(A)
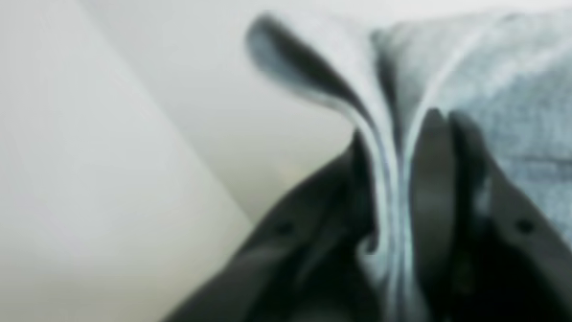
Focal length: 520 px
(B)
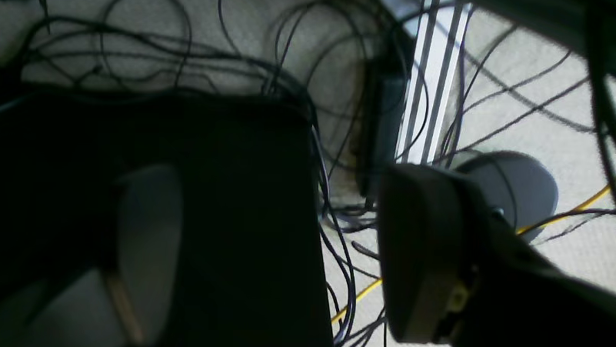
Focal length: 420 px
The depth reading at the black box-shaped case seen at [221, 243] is 34.0 cm.
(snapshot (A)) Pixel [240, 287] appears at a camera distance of 7.6 cm.
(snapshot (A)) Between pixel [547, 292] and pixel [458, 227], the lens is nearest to pixel [547, 292].
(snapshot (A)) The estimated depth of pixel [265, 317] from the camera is 7.4 cm.
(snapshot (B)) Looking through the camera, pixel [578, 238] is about 81.2 cm away.
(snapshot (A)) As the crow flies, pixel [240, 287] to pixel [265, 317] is 0.6 cm.
